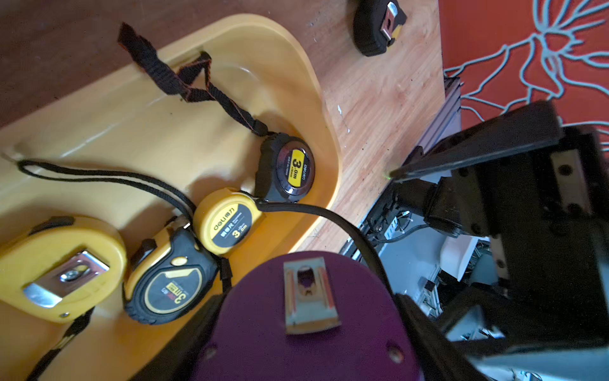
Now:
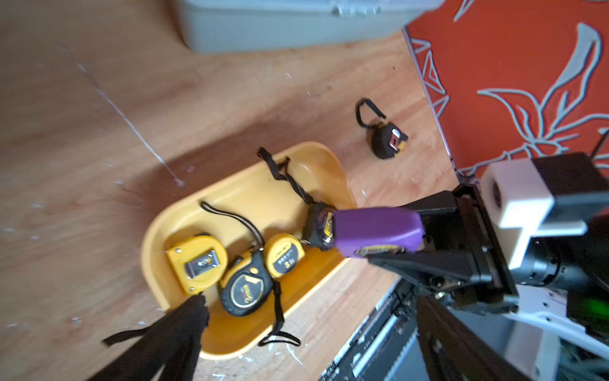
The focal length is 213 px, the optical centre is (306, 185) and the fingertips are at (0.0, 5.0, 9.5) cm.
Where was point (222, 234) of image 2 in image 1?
[106, 206]
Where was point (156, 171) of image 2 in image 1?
out of view
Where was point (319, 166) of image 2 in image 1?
[270, 70]
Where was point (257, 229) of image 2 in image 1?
[176, 190]
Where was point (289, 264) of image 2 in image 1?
[240, 232]
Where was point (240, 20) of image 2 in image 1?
out of view
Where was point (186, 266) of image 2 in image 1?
[28, 291]
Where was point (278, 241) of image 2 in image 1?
[216, 207]
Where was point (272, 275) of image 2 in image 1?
[215, 253]
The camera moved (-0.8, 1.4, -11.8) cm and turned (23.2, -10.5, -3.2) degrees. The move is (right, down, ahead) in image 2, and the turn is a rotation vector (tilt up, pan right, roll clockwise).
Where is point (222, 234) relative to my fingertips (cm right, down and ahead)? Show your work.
Match in image 1: (106, 206)
Lens distortion: small
With the camera's turn undone = (106, 206) rotated by (-23.2, 10.5, 3.2) degrees = (150, 281)
Disparity in x = 150 - 222 = -72 px
Pixels from centre = 150 - 306 = -156 px
Depth = (focal length * move right - pixels from centre * move ahead) / disparity = (213 * (-0.8) - (-156) * (-11.8)) / (-72) = (-170.4 - 1840.8) / (-72) = -2011.2 / (-72) = 27.9 cm
Right of the camera ~ -11.0 cm
Down from the camera ~ 5.9 cm
Offset = (right, down, depth) - fingertips = (-11.0, 5.9, 27.9) - (0.0, 5.0, 9.5) = (-11.0, 0.9, 18.4) cm
Between the fingers? no
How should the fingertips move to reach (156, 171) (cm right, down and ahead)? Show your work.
Match in image 1: out of view, so can't triangulate
Depth ~ 25.2 cm
Right of the camera = (x - centre x) * depth / focal length = (156 - 306) * 25.2 / 213 = -17.7 cm
Down from the camera = (y - centre y) * depth / focal length = (171 - 185) * 25.2 / 213 = -1.7 cm
Offset = (right, down, depth) - fingertips = (-17.7, -1.7, 25.2) - (0.0, 5.0, 9.5) = (-17.7, -6.7, 15.7) cm
Between the fingers? no
